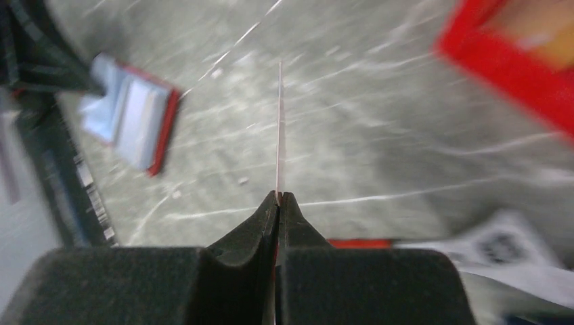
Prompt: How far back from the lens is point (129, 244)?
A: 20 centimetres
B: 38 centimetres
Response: B

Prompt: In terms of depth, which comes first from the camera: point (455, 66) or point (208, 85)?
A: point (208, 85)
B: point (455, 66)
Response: B

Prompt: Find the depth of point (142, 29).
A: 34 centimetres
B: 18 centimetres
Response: A

